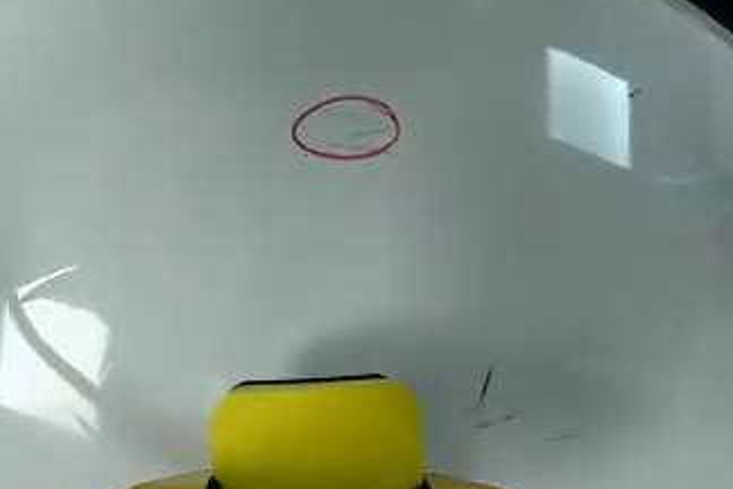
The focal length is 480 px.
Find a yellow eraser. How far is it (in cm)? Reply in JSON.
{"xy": [315, 460], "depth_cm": 9.6}
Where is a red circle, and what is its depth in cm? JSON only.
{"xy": [365, 155], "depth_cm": 17.2}
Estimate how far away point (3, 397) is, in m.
0.155
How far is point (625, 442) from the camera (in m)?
0.176
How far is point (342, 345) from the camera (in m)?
0.168
